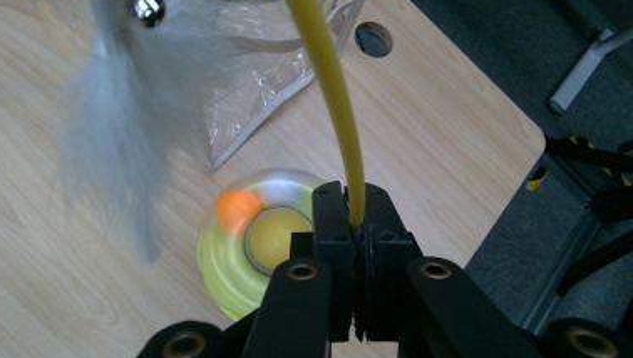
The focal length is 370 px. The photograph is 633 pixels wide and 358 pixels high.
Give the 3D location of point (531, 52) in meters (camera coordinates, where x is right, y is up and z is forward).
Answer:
(0.859, 0.504, 1.449)

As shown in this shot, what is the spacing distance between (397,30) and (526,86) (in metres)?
1.197

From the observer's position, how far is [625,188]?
122.0cm

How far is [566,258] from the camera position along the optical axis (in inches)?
49.84

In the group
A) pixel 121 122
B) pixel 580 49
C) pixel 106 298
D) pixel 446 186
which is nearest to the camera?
pixel 106 298

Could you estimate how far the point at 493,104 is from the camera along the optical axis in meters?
0.460

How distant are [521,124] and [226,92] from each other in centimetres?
36.6

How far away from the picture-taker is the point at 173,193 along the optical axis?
1.112 ft

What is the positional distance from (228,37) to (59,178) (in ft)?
0.685

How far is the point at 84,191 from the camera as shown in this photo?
0.321 m

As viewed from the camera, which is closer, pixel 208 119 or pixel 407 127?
pixel 208 119

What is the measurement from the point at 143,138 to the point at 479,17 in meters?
1.475

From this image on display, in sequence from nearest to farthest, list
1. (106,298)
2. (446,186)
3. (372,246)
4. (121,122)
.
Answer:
1. (372,246)
2. (106,298)
3. (121,122)
4. (446,186)

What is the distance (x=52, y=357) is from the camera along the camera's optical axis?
0.286 metres

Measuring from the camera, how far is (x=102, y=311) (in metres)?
0.301

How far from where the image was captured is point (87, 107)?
339mm

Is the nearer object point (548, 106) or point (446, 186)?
point (446, 186)

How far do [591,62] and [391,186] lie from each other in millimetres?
1562

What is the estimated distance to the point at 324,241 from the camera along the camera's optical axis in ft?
0.263

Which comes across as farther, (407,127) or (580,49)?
(580,49)

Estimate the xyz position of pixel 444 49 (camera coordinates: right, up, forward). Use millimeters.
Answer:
(163, 165, 464)

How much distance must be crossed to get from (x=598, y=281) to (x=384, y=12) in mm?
1359

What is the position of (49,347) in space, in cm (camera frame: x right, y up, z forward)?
(-21.3, -13.5, 28.7)
